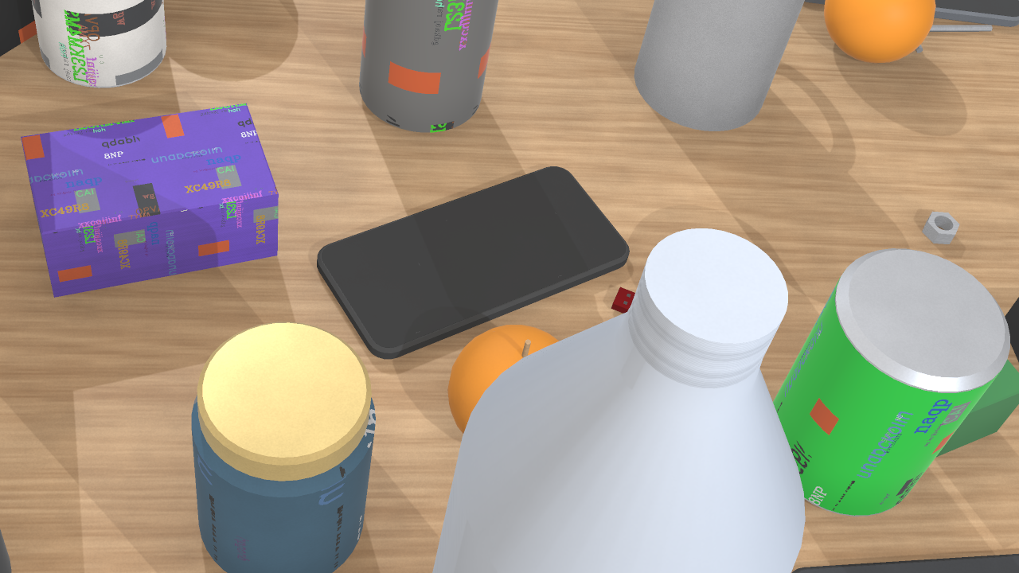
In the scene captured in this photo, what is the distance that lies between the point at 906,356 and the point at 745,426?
0.865 ft

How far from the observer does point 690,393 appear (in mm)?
276

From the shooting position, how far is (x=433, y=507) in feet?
1.912

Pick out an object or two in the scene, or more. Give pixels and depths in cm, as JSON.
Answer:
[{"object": "box", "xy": [151, 197], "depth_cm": 60.7}, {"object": "phone", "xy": [470, 260], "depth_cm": 66.2}]

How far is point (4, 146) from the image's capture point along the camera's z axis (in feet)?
2.214

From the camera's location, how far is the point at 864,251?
2.351ft

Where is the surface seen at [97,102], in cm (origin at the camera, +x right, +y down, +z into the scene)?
(-21.7, -9.7, 70.3)

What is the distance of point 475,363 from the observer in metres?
0.574

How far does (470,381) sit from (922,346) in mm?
187

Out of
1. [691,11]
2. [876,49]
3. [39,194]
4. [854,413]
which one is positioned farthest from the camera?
[876,49]

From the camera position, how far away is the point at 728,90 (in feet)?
2.406

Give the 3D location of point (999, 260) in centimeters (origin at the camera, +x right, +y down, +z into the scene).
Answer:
(26.7, -1.4, 72.7)

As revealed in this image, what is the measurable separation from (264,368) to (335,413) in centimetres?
3.3

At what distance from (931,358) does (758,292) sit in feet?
0.941

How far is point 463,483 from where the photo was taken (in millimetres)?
323

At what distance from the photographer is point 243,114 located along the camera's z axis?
2.125 feet

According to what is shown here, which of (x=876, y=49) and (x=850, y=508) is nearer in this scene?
(x=850, y=508)

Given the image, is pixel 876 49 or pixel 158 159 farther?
pixel 876 49
